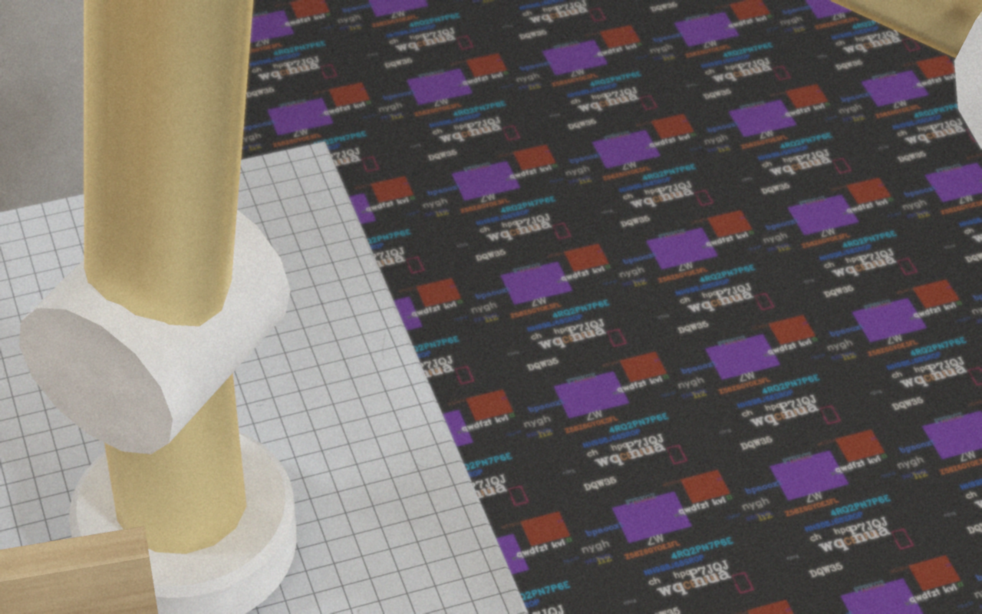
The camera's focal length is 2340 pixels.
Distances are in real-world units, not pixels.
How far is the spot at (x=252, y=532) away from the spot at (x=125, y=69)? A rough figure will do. The segment joining the spot at (x=252, y=532) and the spot at (x=125, y=69) has a length of 0.32 meters.
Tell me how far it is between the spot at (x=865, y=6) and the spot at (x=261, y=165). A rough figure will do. The straight-line distance between the spot at (x=865, y=6) and the spot at (x=261, y=165) is 0.67 meters.
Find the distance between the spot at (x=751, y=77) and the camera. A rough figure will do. From where the picture was taken, the spot at (x=751, y=77) is about 2.53 meters away.
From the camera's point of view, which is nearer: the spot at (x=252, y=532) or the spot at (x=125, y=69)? Looking at the spot at (x=252, y=532) and the spot at (x=125, y=69), what sits nearer the lens is the spot at (x=125, y=69).
